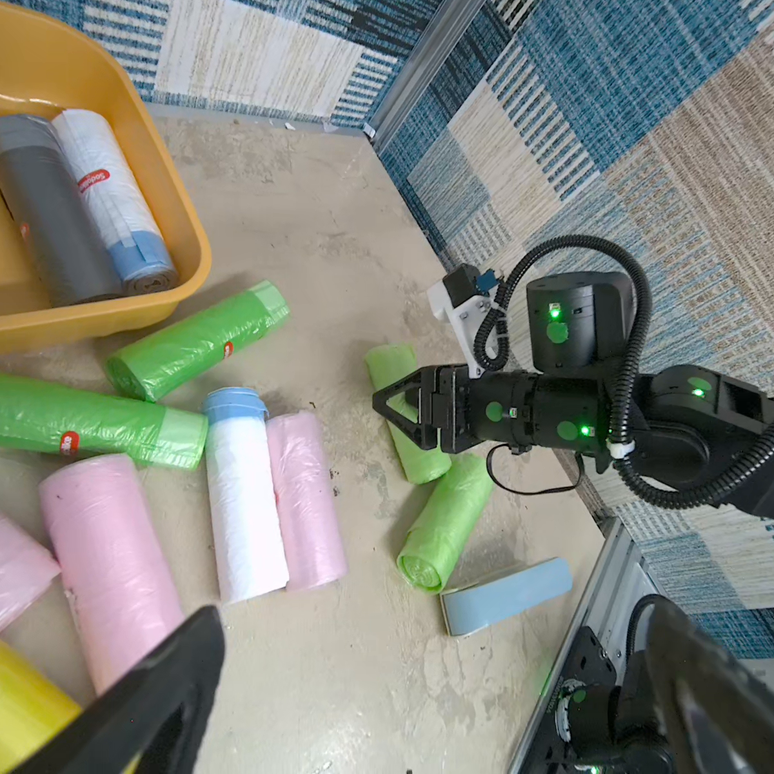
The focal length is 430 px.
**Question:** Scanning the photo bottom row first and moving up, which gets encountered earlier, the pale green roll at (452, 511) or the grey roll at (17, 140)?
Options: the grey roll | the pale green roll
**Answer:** the pale green roll

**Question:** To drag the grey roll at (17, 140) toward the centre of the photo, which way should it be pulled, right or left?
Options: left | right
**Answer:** right

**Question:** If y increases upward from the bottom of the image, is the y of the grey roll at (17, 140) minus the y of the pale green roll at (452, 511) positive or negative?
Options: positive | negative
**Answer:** positive

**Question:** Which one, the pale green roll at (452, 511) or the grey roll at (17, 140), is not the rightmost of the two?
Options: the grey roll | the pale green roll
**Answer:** the grey roll

